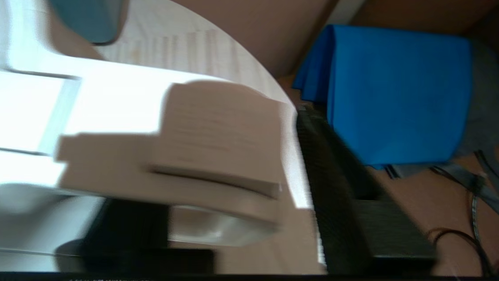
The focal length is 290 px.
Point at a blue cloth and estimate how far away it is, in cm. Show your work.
Location: (389, 75)
Opposite edges: (374, 165), (387, 29)
Apparent span = √((387 - 374)² + (165 - 29)²) = 137 px
Real span ≈ 24.8 cm
Depth = focal length × real span / apparent span = 290 × 24.8 / 137 = 52.5 cm
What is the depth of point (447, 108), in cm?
51.7
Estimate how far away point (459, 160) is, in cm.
54.2
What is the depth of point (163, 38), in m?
0.301
